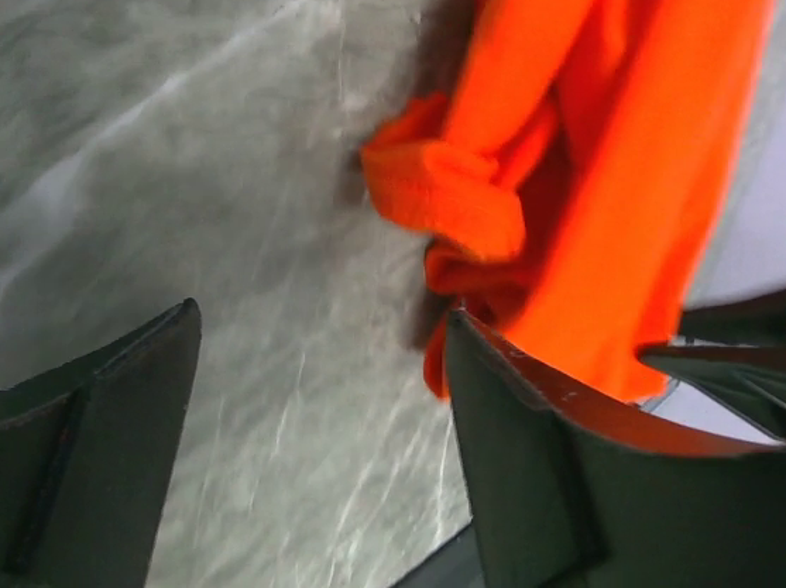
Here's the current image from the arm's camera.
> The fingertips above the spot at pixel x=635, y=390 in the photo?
yes
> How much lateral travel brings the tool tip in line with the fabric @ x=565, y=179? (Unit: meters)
right 0.078 meters
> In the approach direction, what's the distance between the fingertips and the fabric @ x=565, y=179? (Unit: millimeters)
53 millimeters
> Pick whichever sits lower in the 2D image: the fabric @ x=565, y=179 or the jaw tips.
the jaw tips
